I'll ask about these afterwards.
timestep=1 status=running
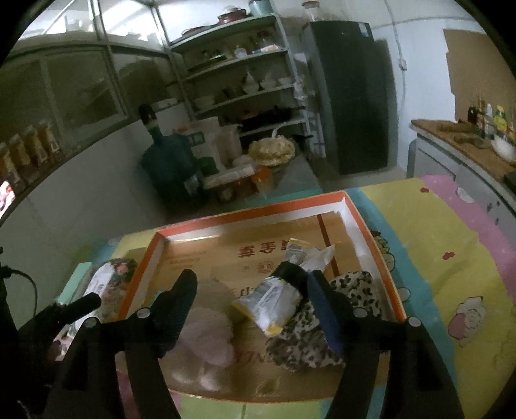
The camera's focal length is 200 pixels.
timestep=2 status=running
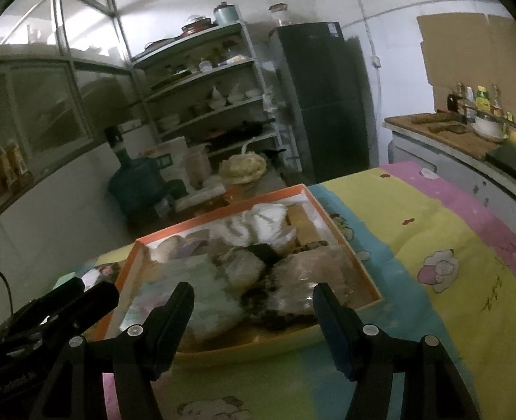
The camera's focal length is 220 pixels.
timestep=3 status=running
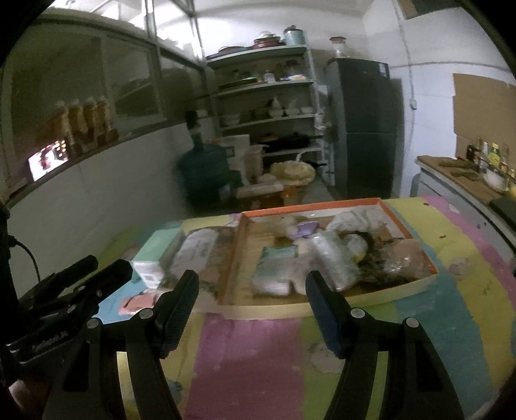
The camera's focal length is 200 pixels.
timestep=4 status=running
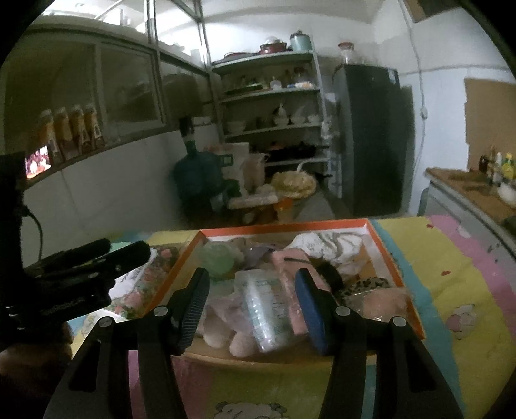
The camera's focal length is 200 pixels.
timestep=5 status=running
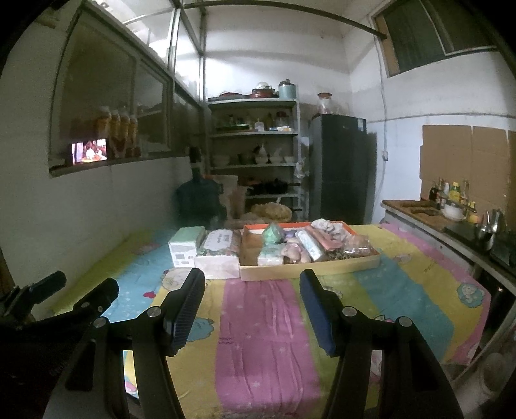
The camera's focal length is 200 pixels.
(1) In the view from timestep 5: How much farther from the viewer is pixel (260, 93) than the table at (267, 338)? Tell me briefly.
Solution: Depth-wise, pixel (260, 93) exceeds the table at (267, 338) by 64.1 in.
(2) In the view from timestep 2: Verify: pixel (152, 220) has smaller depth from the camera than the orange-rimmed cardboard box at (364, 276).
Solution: No
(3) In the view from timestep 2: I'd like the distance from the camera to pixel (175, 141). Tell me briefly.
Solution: Pixel (175, 141) sits 47.1 in from the camera.
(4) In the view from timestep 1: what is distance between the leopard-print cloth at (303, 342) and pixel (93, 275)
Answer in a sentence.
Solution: Measured in 3D, the distance from the leopard-print cloth at (303, 342) to pixel (93, 275) is 12.2 in.
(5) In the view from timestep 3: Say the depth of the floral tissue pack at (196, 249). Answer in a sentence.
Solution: The scene depth at the floral tissue pack at (196, 249) is 11.3 in.
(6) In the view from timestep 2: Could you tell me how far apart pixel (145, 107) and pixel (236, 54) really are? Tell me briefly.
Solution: Between pixel (145, 107) and pixel (236, 54), the distance is 37.0 in.
